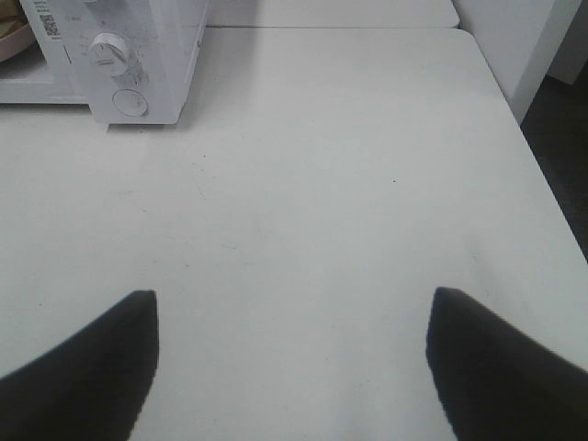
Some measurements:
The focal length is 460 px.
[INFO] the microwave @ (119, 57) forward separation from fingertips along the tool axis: 35.9 cm.
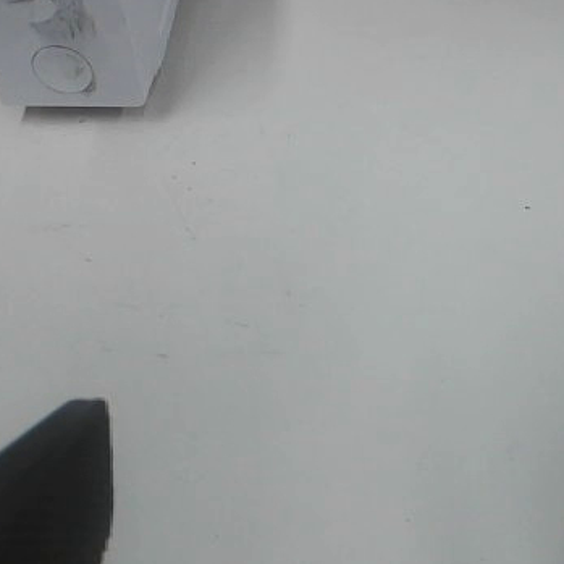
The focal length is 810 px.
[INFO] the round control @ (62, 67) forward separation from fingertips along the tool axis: 40.5 cm.
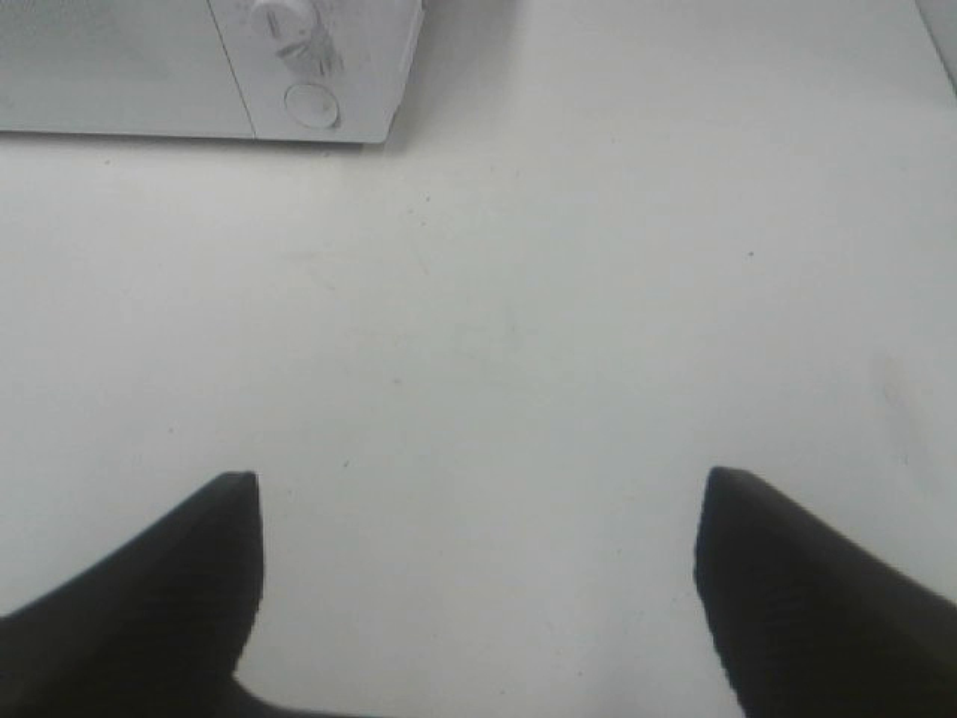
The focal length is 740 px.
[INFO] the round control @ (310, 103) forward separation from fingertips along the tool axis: 40.9 cm.
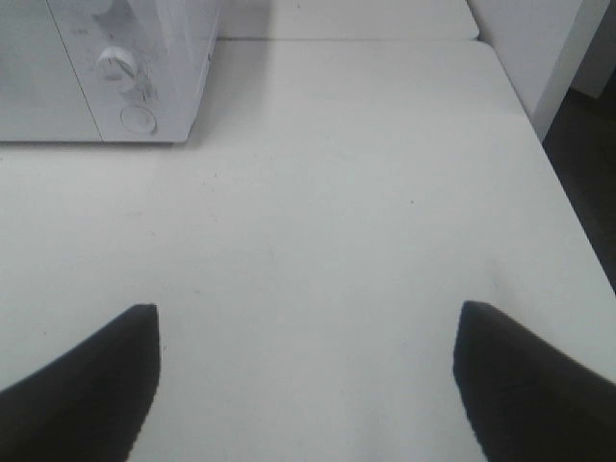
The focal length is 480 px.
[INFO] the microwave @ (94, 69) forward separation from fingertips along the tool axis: 38.1 cm.
